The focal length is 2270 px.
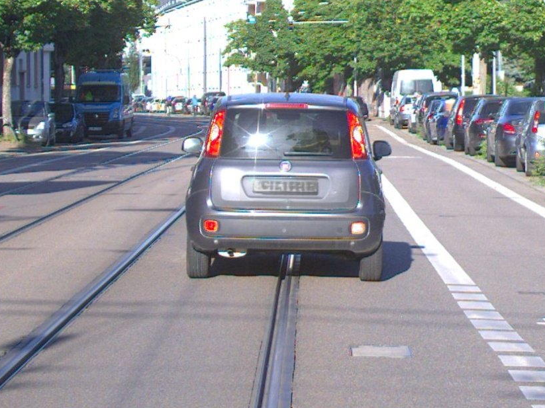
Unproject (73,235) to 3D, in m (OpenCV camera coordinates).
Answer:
(-2.09, 0.33, 23.97)

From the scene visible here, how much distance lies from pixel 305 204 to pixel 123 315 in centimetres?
238

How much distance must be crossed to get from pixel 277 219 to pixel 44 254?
4096 mm

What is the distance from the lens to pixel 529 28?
6616 centimetres

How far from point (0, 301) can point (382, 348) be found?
3.84 meters

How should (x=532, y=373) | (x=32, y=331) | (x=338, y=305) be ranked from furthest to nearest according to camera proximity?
(x=338, y=305), (x=32, y=331), (x=532, y=373)

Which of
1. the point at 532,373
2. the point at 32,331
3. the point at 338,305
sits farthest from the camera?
the point at 338,305

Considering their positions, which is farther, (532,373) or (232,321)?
(232,321)

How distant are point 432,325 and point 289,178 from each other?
8.87ft

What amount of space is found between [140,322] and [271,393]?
11.5 feet

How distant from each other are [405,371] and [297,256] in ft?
19.5

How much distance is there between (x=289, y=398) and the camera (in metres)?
11.4

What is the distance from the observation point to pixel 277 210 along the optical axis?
57.4 feet

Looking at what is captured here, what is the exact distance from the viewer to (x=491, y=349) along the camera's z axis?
13.8 m

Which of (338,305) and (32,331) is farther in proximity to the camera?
(338,305)

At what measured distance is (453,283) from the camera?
1847 centimetres

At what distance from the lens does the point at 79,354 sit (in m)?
13.3

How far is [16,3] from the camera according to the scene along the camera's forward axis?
227ft

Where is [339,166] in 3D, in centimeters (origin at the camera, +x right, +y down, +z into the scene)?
(52, -28, 1753)

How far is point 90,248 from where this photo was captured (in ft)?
71.8

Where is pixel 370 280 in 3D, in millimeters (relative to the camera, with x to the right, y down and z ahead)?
(792, 615, 18356)

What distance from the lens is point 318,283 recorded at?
1796 cm
